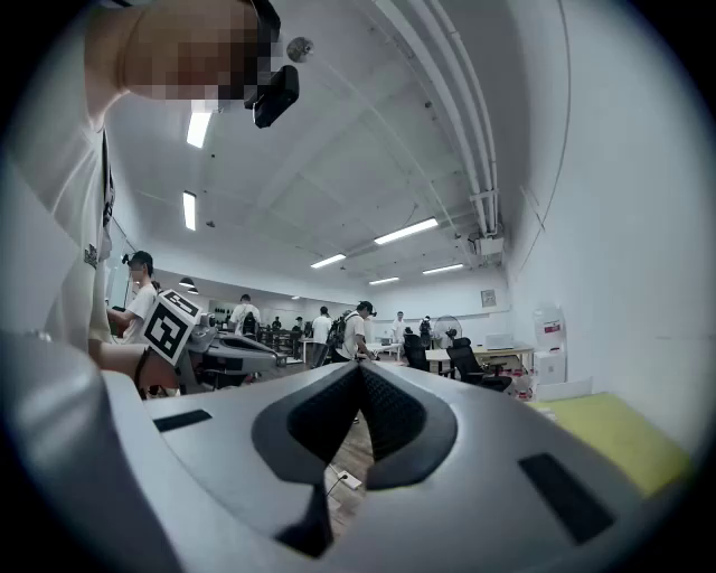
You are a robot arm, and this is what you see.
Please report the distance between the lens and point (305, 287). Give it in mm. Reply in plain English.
Seen from the camera, point (305, 287) lies at a depth of 5676 mm.
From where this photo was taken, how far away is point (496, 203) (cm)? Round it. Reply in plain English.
Along the camera's viewing axis, point (496, 203) is 185 cm out.
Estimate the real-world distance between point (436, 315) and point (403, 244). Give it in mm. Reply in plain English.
As the crow flies, point (436, 315) to point (403, 244) is 3139 mm.
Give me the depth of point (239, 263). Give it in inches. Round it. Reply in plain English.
Point (239, 263) appears at a camera distance of 172 in.
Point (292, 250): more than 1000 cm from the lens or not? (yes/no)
No
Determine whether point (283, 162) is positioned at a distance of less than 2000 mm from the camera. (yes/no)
No
